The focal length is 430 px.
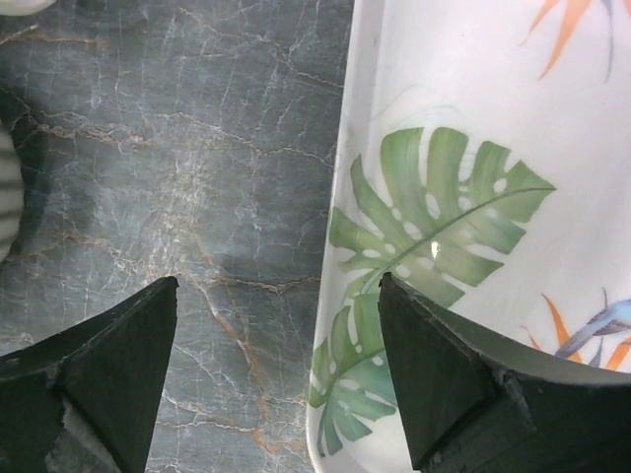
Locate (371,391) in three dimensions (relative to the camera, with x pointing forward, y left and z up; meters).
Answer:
(0.176, -0.022, -0.064)

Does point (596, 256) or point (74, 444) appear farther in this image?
point (596, 256)

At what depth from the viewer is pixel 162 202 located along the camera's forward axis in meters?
0.177

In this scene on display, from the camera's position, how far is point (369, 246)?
0.171m

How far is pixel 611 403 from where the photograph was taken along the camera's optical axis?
4.8 cm

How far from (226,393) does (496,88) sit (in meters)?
0.164

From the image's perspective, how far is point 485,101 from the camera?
0.164m

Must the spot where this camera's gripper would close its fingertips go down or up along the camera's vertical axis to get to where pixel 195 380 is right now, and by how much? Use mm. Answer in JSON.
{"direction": "down", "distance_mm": 46}

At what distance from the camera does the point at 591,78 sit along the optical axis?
0.161m

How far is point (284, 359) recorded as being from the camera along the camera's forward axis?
18.1cm

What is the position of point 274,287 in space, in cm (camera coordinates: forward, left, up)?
(17.8, 1.7, -2.1)

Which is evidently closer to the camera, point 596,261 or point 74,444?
point 74,444

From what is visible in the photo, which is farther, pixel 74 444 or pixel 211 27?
pixel 211 27

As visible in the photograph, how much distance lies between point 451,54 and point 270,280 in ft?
0.367

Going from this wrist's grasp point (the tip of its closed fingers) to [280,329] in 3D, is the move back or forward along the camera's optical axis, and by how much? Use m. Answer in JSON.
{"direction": "forward", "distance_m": 0.031}

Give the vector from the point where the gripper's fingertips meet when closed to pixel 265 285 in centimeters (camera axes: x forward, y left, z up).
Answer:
(2.9, 0.8, -0.3)

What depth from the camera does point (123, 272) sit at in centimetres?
18.0

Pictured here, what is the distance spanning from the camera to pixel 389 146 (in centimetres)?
16.7

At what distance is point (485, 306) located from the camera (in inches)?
6.70

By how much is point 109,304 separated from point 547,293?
7.07 inches

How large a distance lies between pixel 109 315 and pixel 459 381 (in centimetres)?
8.1

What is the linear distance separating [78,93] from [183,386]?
13.5cm

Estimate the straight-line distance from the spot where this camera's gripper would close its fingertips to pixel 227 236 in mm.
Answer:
41

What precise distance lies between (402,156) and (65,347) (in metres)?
0.131

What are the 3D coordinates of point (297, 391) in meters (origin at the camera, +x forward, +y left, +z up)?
(0.181, 0.008, -0.066)
